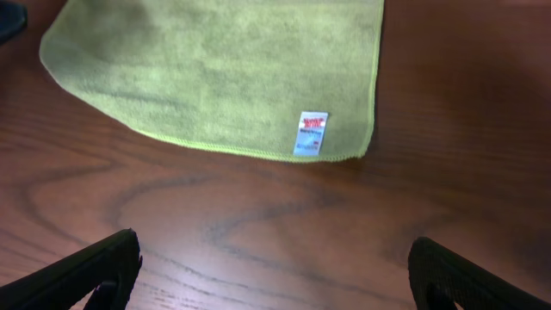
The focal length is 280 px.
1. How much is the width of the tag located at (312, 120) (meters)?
0.020
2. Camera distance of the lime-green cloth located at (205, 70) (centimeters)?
24.8
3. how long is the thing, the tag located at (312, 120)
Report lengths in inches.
1.4
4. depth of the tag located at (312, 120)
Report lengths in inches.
8.8
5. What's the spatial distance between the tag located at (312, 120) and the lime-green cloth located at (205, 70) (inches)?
4.2
